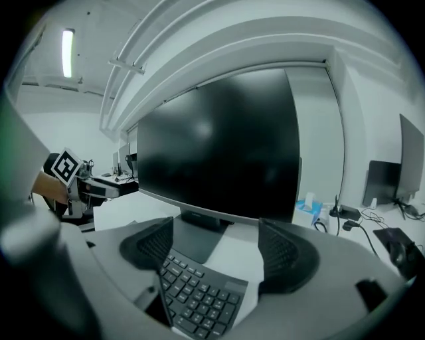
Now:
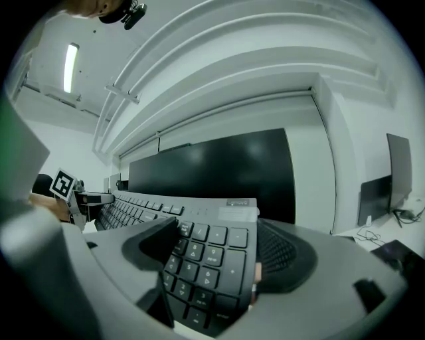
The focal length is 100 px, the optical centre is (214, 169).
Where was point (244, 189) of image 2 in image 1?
[246, 118]
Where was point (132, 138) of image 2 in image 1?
[139, 110]
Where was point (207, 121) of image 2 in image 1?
hidden
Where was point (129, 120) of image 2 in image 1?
[135, 92]
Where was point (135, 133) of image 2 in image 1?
[141, 105]
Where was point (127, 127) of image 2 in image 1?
[133, 100]
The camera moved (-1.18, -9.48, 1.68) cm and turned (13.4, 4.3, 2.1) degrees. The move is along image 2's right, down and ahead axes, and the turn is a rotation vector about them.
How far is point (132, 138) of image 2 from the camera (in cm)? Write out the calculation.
In image 1: (139, 110)
Lens distortion: too large to triangulate
Depth by eye ≈ 133.4 cm
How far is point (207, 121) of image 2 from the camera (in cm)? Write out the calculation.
In image 1: hidden, so can't triangulate
Depth by eye ≈ 96.2 cm
